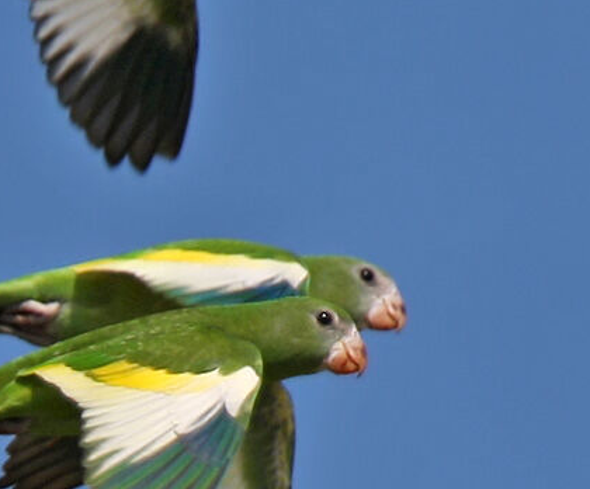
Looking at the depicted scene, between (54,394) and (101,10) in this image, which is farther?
(101,10)

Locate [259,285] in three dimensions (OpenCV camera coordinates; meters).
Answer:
(-0.20, 0.23, 16.68)

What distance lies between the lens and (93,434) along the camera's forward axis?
14.0 meters

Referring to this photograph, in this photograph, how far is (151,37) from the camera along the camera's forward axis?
18.9 m

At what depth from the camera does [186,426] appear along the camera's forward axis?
46.2 ft

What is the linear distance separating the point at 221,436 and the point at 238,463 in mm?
1985

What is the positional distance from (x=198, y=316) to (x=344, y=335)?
3.28 feet

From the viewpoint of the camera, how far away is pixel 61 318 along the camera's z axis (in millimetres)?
16347

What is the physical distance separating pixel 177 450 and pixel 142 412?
0.31 m

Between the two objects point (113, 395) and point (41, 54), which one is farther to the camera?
point (41, 54)

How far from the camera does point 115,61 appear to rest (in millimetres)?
18793

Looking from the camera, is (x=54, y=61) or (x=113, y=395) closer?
(x=113, y=395)

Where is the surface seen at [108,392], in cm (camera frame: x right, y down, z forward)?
(-91, 72, 1439)

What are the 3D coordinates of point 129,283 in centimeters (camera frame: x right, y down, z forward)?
(-92, 22, 1643)

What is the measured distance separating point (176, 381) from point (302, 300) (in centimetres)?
177

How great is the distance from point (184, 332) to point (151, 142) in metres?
3.82

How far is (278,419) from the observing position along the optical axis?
16.5 metres

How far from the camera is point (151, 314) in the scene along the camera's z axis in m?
16.5

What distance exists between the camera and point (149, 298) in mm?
16492

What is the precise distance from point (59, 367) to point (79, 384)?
0.29m

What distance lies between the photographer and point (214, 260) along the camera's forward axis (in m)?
16.6
